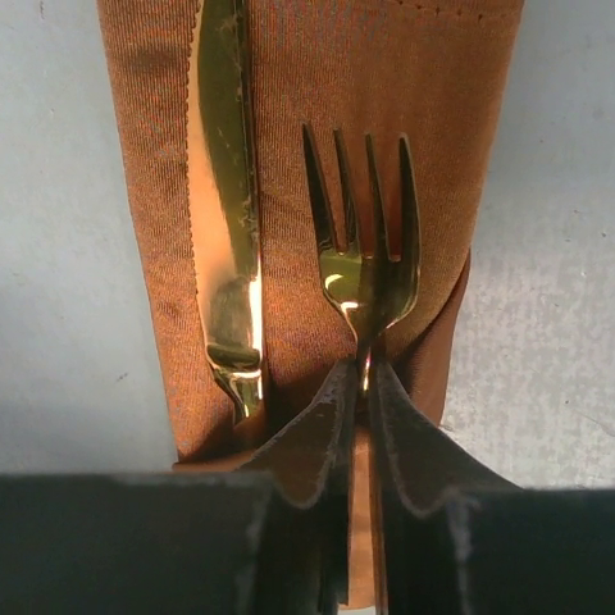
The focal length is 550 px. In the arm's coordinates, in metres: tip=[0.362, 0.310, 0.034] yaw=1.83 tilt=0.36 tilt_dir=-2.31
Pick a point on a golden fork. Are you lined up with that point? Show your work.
Golden fork: pixel (369, 281)
Spot straight below the gripper: (376, 328)
Offset right in the image ≈ 0.000 m
Offset up in the image ≈ 0.023 m
Image right, in the arm's axes = (cos(yaw), sin(yaw)) = (cos(1.83), sin(1.83)) = (-0.256, 0.967)
Image up, in the arm's axes = (-sin(yaw), cos(yaw)) = (-0.967, -0.256)
Move = offset right × image right + offset up × image up = 0.000 × (-0.256, 0.967) + 0.023 × (-0.967, -0.256) = (-0.022, -0.006) m
New position = tip + move = (0.362, 0.310) + (-0.022, -0.006) = (0.340, 0.304) m
Distance to move = √((-0.022)² + (-0.006)²) = 0.023 m
Lined up (within 0.02 m)? 0.023 ≥ 0.02, so no
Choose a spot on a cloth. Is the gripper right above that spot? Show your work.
Cloth: pixel (381, 67)
Spot straight below the gripper: (376, 328)
Offset right in the image ≈ 0.002 m
Offset up in the image ≈ 0.075 m
Image right, in the arm's axes = (cos(yaw), sin(yaw)) = (cos(1.83), sin(1.83)) = (-0.256, 0.967)
Image up, in the arm's axes = (-sin(yaw), cos(yaw)) = (-0.967, -0.256)
Move = offset right × image right + offset up × image up = 0.002 × (-0.256, 0.967) + 0.075 × (-0.967, -0.256) = (-0.073, -0.017) m
New position = tip + move = (0.362, 0.310) + (-0.073, -0.017) = (0.289, 0.293) m
Distance to move = √((-0.073)² + (-0.017)²) = 0.075 m
Lined up (within 0.02 m)? 0.075 ≥ 0.02, so no
